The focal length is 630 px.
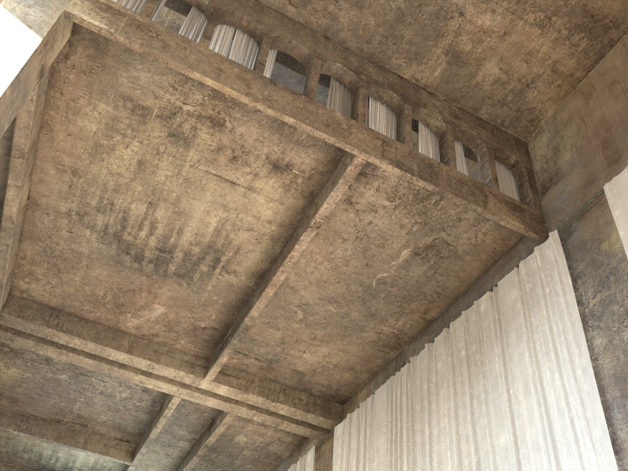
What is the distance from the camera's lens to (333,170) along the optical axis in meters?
10.6

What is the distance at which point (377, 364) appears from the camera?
14.3 m

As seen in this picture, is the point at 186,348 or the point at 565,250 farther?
the point at 186,348

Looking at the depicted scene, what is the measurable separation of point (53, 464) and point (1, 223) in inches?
421

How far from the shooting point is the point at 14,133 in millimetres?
9974

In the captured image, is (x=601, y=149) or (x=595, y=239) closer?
(x=595, y=239)

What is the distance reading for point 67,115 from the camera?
10316mm

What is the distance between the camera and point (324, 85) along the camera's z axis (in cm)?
1182

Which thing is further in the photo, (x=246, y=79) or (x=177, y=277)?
(x=177, y=277)

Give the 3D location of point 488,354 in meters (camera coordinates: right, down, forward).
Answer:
(2.94, 2.00, 10.46)

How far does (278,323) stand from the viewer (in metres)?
13.5

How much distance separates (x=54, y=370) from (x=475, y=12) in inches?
490

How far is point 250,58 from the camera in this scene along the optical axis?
10.5m

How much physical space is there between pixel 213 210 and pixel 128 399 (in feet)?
24.4

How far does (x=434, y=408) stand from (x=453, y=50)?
6377 mm

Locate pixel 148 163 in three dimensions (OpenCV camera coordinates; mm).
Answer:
(-2776, -1197, 10836)

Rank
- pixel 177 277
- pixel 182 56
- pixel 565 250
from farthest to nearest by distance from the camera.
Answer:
pixel 177 277
pixel 565 250
pixel 182 56

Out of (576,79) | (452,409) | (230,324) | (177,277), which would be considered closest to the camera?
(452,409)

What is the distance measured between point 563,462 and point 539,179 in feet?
17.7

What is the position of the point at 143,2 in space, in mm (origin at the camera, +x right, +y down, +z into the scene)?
(-2577, -3503, 10036)

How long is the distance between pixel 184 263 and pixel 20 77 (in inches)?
218

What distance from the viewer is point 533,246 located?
1088 cm

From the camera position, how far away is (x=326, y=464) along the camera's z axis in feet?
49.5
